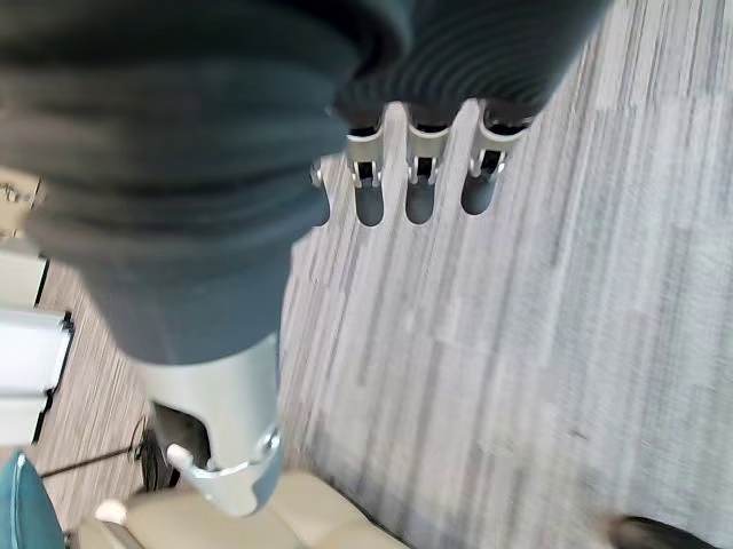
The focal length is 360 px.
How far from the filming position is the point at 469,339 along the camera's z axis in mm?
662

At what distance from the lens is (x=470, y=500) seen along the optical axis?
612mm

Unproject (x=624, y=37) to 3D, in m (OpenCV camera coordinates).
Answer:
(0.449, -0.418, 0.585)

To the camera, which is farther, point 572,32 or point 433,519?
point 433,519

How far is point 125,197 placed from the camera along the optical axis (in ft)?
0.15

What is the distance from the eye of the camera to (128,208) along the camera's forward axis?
0.150 feet

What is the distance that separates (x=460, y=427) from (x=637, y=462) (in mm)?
247

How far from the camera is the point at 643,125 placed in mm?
550

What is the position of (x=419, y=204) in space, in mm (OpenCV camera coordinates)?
(33, -42, 173)

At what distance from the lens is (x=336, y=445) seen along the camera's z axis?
821 mm

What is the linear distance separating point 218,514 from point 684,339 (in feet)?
2.46

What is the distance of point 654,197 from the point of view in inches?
20.71

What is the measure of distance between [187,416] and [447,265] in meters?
0.70

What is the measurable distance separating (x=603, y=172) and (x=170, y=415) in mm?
701

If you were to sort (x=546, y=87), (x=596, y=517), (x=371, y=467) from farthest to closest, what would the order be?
(x=371, y=467), (x=596, y=517), (x=546, y=87)

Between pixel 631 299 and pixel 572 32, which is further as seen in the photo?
pixel 631 299

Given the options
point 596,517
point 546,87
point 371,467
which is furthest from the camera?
point 371,467

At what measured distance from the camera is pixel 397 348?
0.76 meters

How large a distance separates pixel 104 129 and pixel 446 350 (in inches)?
27.24

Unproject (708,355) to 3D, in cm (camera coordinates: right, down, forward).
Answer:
(45.8, 8.1, 45.8)

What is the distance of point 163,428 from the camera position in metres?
0.07

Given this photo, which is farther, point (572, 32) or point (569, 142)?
point (569, 142)

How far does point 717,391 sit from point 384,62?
61.7 centimetres
